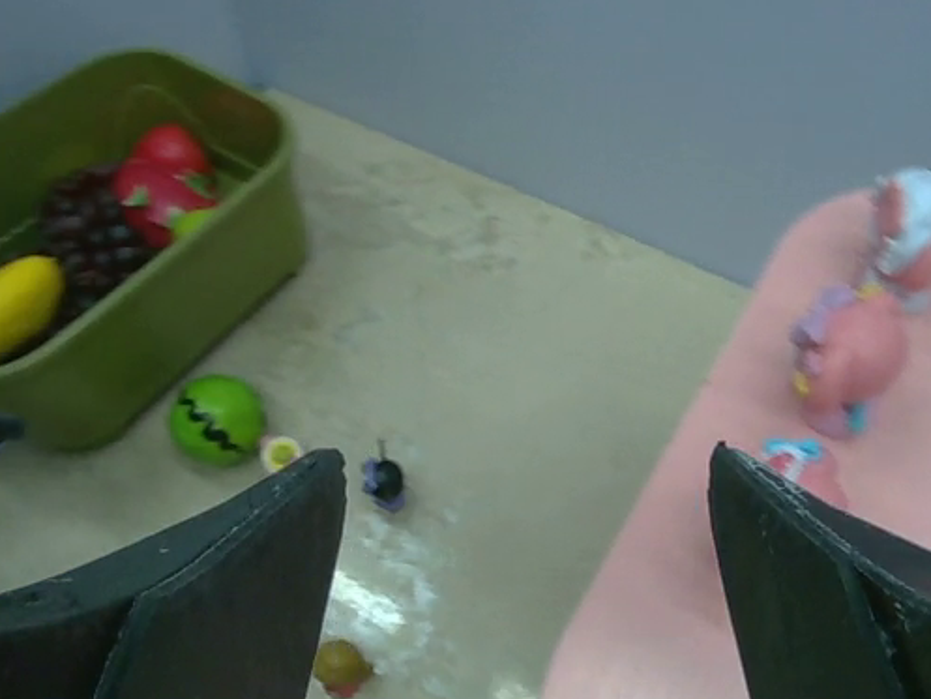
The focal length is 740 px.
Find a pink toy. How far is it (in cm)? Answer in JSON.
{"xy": [849, 338], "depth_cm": 27.1}
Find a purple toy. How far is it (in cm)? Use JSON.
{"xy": [384, 482], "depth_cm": 62.8}
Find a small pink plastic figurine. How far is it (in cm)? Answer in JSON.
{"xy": [916, 231], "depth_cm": 30.0}
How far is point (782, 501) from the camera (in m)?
0.107
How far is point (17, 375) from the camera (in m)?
0.547
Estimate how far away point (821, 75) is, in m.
0.605
